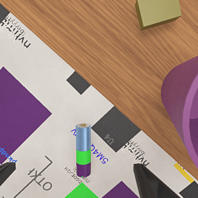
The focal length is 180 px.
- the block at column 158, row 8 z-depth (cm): 13.9
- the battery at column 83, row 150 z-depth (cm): 16.9
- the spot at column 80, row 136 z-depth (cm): 16.7
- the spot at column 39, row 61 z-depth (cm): 17.3
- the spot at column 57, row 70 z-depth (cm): 17.3
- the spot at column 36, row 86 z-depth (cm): 17.8
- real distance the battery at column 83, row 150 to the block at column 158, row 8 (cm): 13.7
